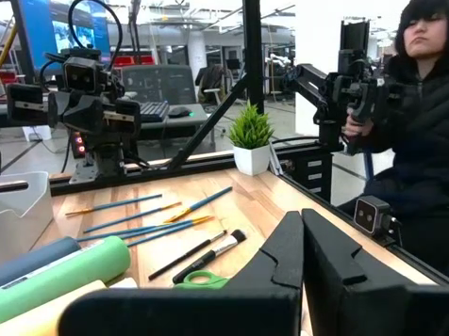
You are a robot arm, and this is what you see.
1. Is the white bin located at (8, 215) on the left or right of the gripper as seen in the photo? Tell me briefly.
Left, I think.
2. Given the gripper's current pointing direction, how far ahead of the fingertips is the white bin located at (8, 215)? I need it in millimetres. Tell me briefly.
That'd be 245 millimeters.
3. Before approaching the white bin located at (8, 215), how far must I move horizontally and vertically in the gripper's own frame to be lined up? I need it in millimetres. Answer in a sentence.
Move the gripper 345 millimeters to the left and 131 millimeters down.
